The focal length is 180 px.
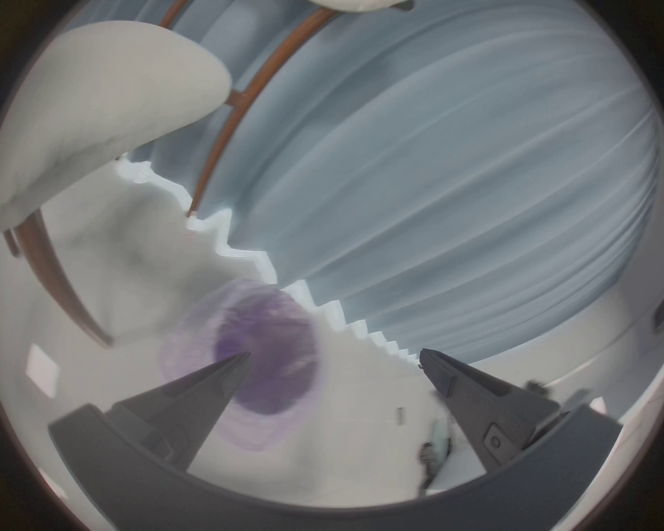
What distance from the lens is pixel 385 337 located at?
40.32 inches

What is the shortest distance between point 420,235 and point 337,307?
0.498 m

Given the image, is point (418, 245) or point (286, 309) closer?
point (286, 309)

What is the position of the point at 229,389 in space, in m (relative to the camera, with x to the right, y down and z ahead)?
(-0.048, 0.058, 0.066)

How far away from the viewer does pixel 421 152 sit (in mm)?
312

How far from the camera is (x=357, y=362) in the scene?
0.853 meters

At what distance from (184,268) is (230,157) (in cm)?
32.1

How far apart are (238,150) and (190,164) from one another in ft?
0.651

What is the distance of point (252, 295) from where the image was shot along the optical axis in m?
0.296

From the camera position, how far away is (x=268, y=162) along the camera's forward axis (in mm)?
352

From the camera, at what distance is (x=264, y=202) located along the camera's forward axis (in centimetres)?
40.0

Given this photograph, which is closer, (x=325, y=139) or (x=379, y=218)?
(x=325, y=139)

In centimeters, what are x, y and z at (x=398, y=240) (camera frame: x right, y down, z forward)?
(18.4, -7.3, 48.4)

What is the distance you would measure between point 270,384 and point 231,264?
415 mm

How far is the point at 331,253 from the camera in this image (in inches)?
17.65

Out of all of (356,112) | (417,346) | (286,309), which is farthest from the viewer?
(417,346)

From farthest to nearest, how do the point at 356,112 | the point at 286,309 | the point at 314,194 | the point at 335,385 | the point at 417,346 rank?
the point at 417,346
the point at 335,385
the point at 314,194
the point at 286,309
the point at 356,112

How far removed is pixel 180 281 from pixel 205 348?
0.301 metres

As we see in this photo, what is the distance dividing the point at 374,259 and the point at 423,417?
5.035 feet

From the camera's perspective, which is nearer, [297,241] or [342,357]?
[297,241]

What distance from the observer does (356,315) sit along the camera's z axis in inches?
30.02

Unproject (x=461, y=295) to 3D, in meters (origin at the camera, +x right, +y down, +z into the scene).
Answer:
(0.530, 0.122, 0.636)

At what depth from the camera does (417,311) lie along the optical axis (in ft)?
2.404
